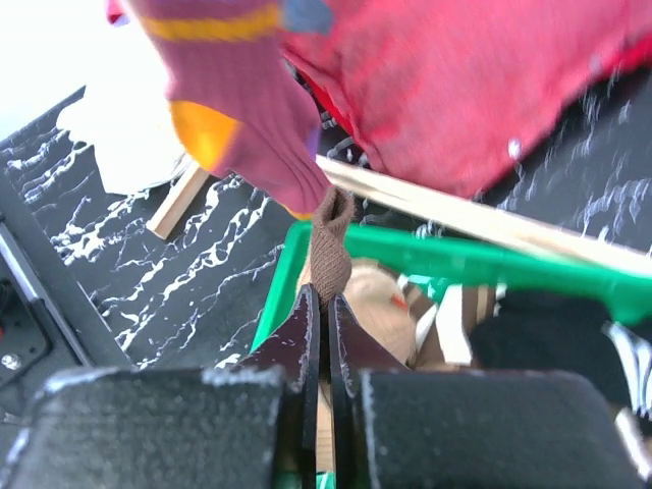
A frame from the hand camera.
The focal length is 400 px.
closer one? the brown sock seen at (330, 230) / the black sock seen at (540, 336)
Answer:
brown sock
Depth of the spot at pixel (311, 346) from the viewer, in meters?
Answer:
0.092
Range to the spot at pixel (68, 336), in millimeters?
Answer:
421
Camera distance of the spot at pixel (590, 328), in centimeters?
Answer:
32.6
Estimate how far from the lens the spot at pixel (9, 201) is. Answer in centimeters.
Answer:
51.6
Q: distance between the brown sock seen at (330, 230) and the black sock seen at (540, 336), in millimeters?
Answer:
263
